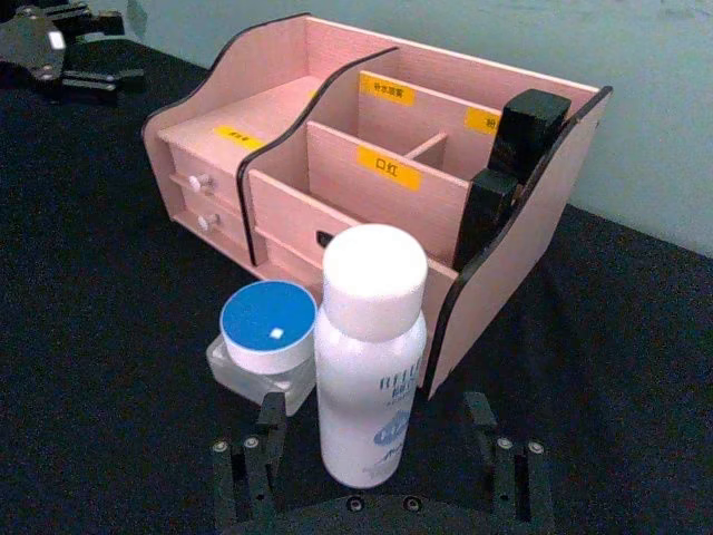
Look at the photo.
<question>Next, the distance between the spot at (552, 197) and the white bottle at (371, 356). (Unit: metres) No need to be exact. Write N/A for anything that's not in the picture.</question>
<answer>roughly 0.20 metres</answer>
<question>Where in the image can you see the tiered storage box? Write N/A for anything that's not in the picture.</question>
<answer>(369, 190)</answer>
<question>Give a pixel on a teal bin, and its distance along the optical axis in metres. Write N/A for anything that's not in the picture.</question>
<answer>N/A</answer>
